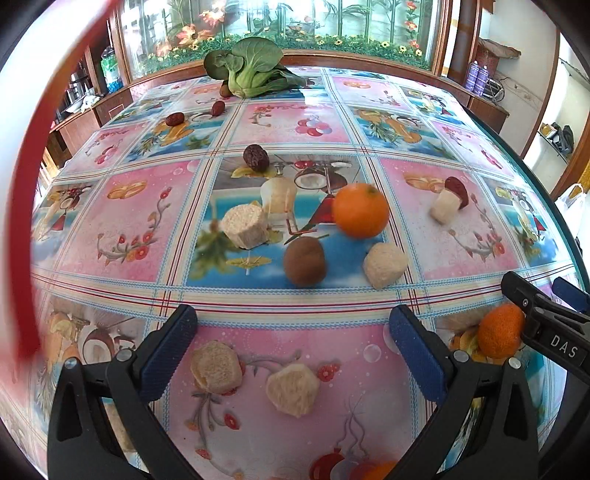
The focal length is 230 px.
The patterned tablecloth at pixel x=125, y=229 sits 5.8 in from the camera.
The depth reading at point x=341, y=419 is 3.2 in.
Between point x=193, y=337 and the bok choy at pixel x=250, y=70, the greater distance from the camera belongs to the bok choy at pixel x=250, y=70.
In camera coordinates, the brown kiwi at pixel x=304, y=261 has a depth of 4.4 in.
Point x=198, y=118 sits 10.2 in from the camera.
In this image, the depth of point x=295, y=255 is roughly 4.6 in.
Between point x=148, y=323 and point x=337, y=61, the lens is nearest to point x=148, y=323.
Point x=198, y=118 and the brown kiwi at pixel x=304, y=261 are 10.6 in apart.
